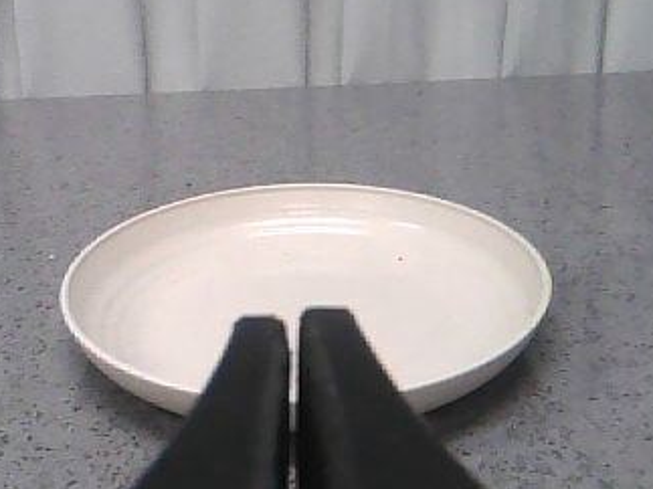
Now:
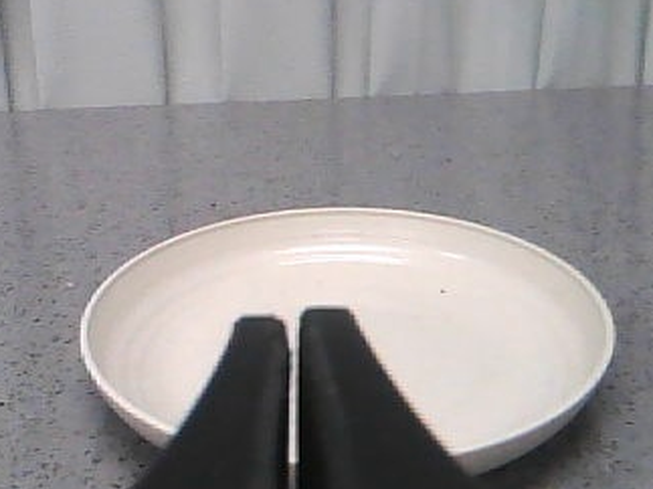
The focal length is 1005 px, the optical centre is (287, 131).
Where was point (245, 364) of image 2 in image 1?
on the gripper
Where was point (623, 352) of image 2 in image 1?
[563, 310]
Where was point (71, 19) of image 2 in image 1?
[53, 11]
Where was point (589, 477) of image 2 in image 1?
[524, 417]
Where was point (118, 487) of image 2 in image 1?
[95, 431]
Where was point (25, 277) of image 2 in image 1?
[9, 251]
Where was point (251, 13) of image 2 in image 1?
[227, 5]
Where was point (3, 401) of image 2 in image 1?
out of view
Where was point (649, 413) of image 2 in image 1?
[584, 362]
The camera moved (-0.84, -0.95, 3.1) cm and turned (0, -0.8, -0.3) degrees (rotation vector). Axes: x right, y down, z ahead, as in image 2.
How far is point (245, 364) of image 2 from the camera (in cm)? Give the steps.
Match in image 1: it moves with the camera, so can't triangulate
Depth by eye ~ 10.2 cm
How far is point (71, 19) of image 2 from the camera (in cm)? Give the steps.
Match in image 1: (53, 11)
Lens distortion: small
Corrected for the turn = (53, 11) rotated by (0, 0.8, 0.3) degrees = (68, 10)
Disparity in y = 10 - 19 = -9 px, too small to triangulate
Depth by eye ~ 75.5 cm
